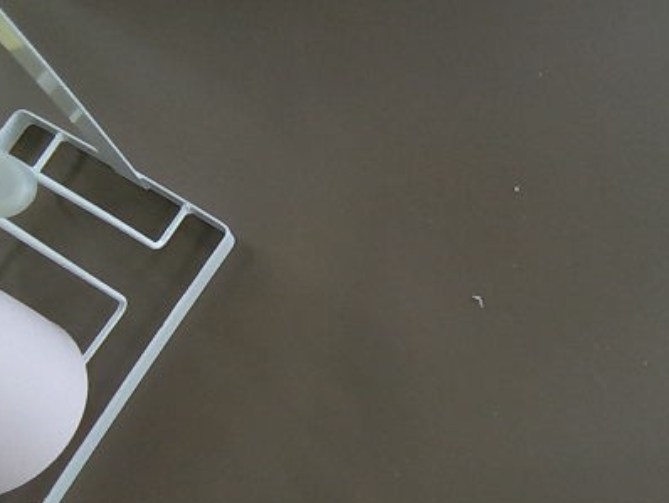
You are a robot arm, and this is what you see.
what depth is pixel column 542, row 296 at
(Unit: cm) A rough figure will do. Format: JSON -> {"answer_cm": 39}
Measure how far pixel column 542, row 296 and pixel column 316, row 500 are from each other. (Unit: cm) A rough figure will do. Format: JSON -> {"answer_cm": 15}
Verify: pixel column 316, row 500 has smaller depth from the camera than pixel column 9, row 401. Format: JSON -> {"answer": false}
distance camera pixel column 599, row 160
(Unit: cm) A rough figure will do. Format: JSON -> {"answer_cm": 41}
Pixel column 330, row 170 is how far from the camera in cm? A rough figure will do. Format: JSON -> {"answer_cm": 42}
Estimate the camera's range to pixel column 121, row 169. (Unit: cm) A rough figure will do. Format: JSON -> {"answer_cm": 40}
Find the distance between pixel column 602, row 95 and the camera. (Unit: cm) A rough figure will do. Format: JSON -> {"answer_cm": 42}
